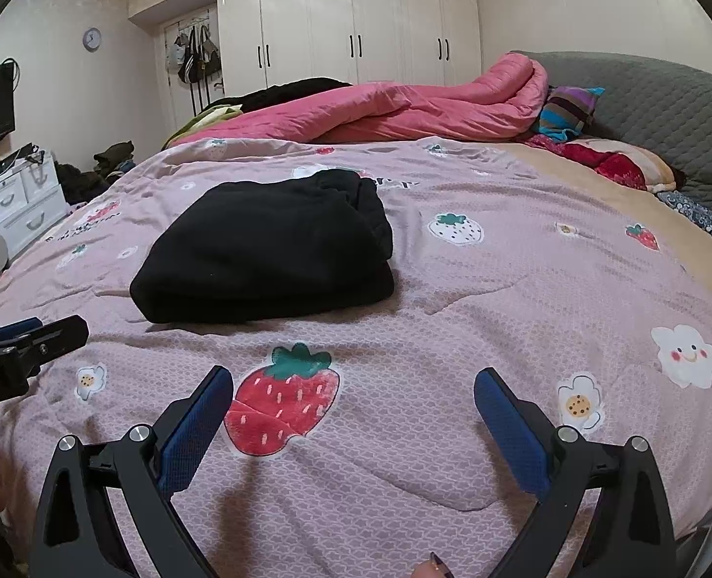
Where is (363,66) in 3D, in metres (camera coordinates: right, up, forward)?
(0.065, 1.928, 2.064)

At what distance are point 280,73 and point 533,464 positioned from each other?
9.290 feet

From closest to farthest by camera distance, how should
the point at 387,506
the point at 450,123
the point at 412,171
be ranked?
the point at 387,506
the point at 412,171
the point at 450,123

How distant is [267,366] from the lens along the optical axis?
0.16 meters

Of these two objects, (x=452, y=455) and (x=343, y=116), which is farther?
(x=343, y=116)

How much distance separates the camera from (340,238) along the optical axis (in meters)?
0.20

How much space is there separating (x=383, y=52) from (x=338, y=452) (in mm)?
2841

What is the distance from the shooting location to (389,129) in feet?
2.94

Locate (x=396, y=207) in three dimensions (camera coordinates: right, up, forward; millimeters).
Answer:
(48, 96, 345)

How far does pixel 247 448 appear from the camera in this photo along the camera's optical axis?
11.6cm

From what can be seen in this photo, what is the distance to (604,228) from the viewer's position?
0.959 feet

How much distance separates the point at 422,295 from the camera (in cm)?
20.0

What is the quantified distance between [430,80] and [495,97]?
1523 mm

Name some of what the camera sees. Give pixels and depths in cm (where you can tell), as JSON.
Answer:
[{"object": "grey quilted headboard", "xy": [673, 108]}, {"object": "pink strawberry-print bedspread", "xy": [502, 283], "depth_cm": 21.7}, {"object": "crumpled pink duvet", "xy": [404, 108], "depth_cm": 92.3}, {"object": "black garment", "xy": [268, 247], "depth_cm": 19.5}]

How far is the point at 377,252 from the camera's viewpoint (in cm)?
19.8

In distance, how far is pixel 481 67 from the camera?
206.6cm

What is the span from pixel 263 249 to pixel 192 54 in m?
3.46

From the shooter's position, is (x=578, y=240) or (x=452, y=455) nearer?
(x=452, y=455)
